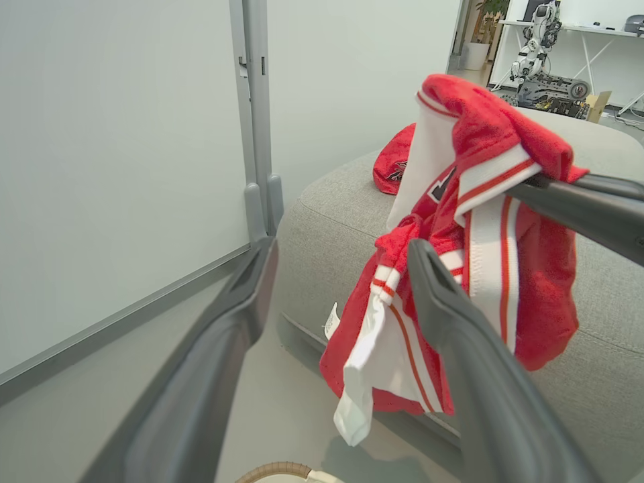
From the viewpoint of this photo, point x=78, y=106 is 0.457 meters away.
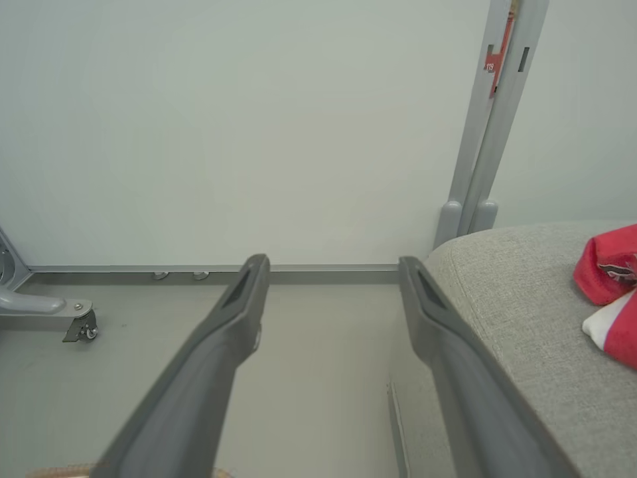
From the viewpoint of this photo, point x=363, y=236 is 0.679 meters away.
